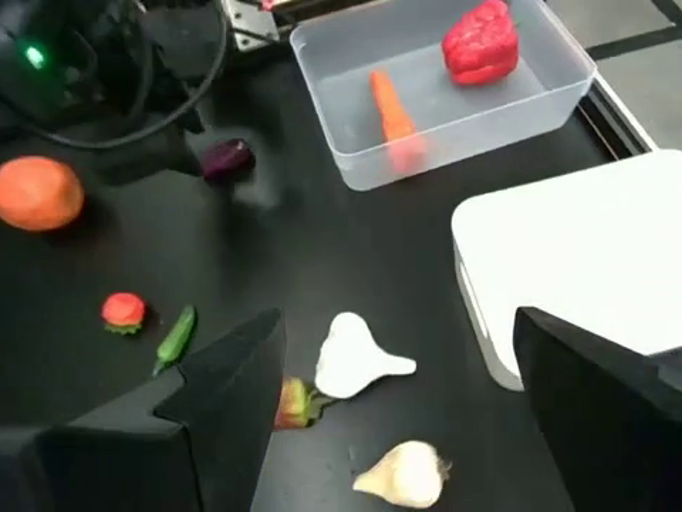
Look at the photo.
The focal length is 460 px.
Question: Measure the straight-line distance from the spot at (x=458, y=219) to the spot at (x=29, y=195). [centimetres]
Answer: 40.4 cm

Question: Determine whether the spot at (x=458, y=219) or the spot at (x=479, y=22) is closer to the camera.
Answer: the spot at (x=458, y=219)

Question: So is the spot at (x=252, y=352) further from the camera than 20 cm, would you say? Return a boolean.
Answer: false

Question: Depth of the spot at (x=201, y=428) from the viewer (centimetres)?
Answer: 6.5 cm

